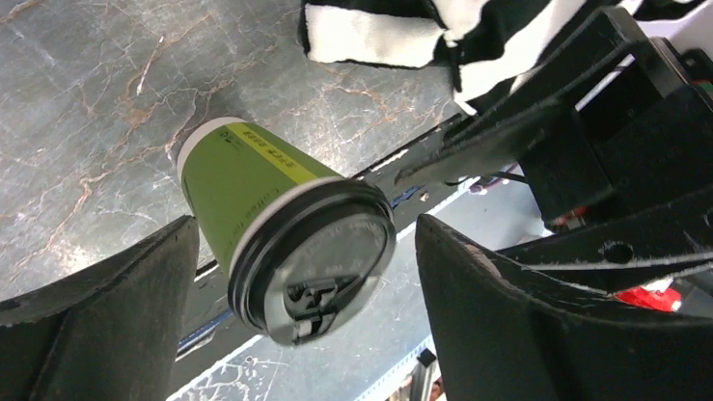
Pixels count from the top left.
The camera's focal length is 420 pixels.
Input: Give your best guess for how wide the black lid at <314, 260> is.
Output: ~85 millimeters
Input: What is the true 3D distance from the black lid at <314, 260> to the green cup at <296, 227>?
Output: ~18 millimeters
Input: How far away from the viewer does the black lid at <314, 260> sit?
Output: ~181 millimeters
